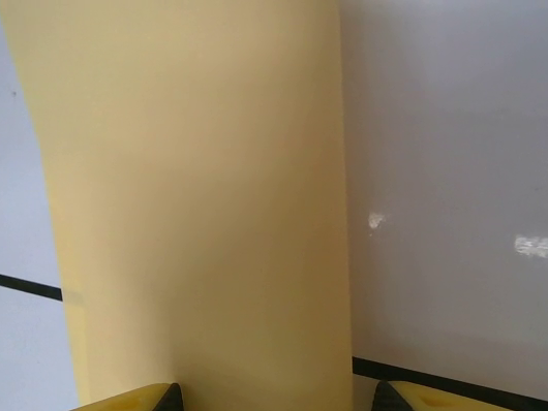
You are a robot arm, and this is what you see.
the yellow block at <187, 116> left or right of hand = left
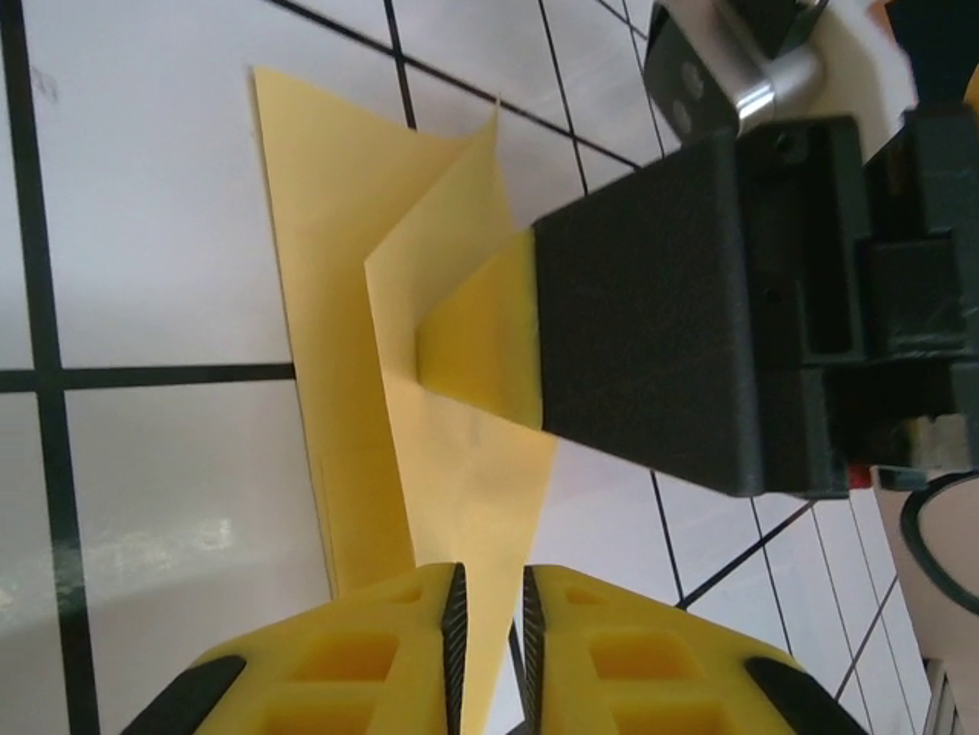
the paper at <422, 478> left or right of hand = left
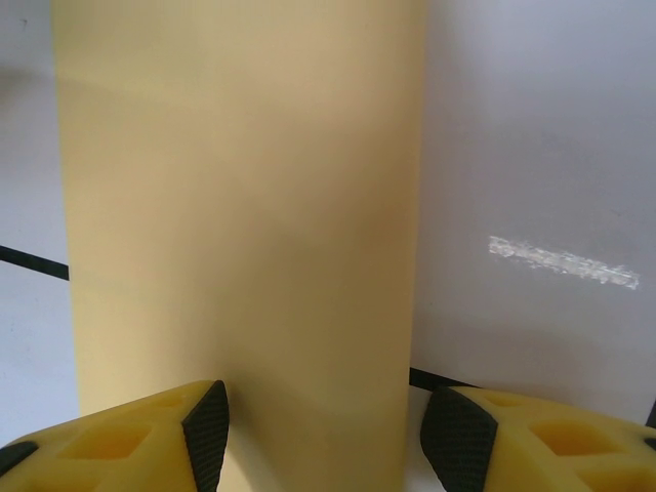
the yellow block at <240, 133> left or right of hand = left
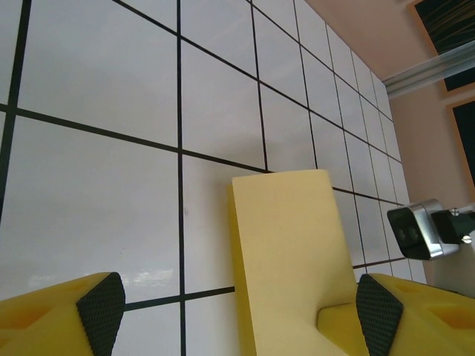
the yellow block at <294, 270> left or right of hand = right
